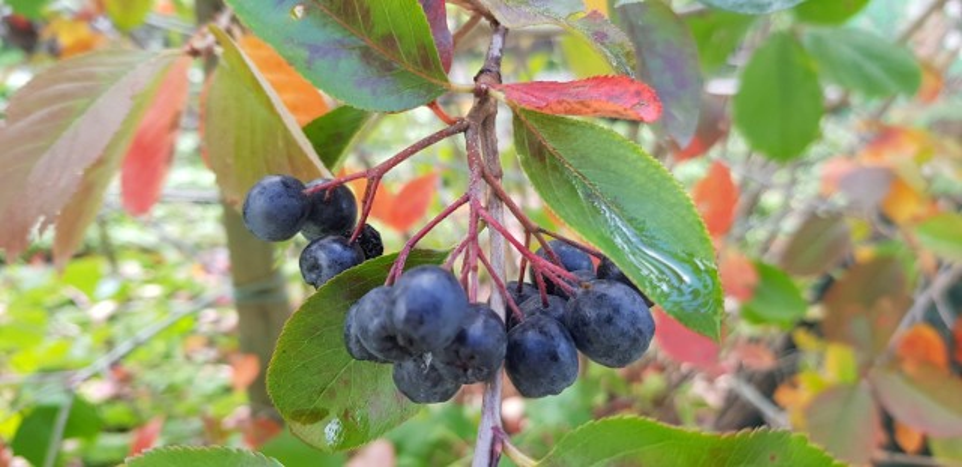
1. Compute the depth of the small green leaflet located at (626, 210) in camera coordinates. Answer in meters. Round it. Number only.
0.16
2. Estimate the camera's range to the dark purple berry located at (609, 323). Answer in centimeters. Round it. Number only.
17
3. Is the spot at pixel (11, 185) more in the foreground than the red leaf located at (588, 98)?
No.
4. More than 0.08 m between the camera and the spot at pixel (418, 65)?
Yes.
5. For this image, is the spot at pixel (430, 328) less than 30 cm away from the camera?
Yes.
